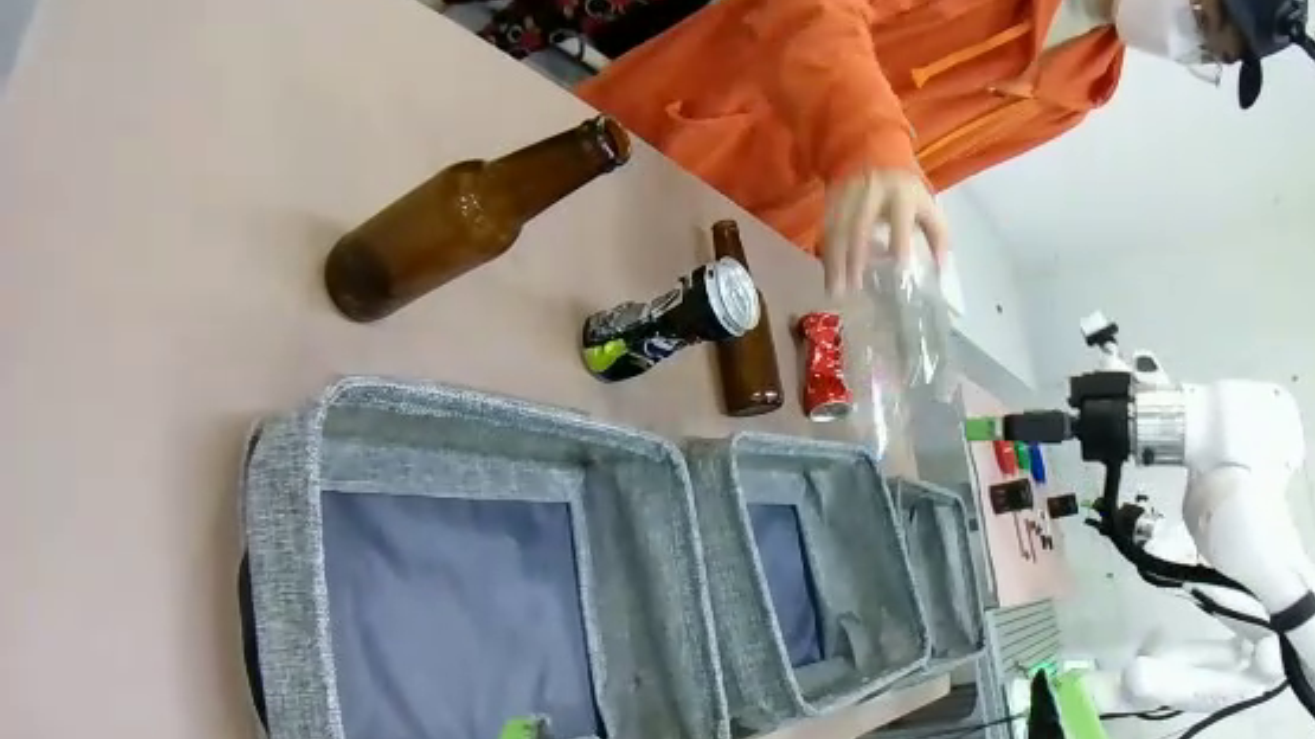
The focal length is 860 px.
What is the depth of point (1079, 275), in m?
3.469
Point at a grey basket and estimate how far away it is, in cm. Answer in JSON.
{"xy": [392, 441], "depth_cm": 43.8}
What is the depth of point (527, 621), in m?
0.510
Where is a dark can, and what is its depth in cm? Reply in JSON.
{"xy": [714, 306], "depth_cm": 56.6}
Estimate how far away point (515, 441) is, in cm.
50.6
